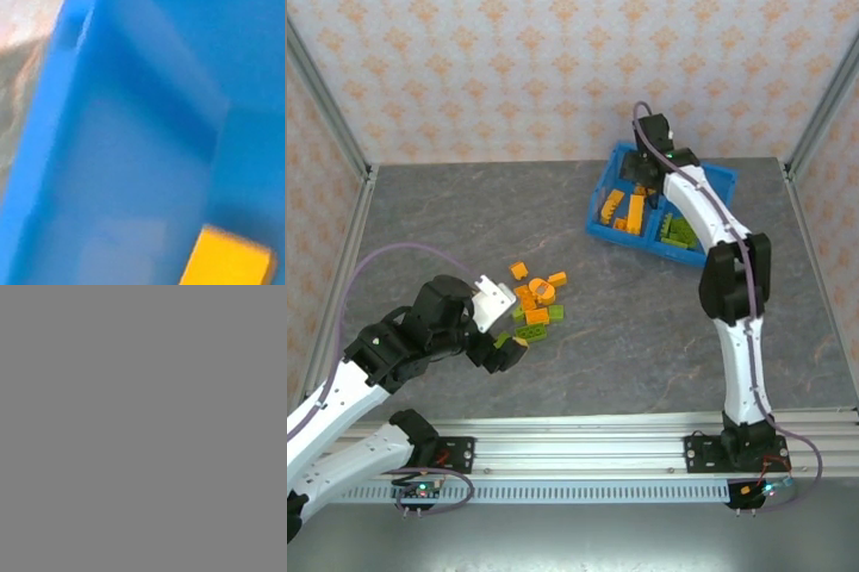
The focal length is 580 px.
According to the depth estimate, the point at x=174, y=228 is 23.2 centimeters from the camera.
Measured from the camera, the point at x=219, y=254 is 22.8 centimeters away.
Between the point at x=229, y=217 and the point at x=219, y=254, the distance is 2.5 centimeters.
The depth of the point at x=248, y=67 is 21.7 centimeters.
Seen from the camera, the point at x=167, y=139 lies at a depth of 21.9 centimeters.
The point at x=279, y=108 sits 24.7 centimeters from the camera.
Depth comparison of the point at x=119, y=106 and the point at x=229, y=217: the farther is the point at x=229, y=217.
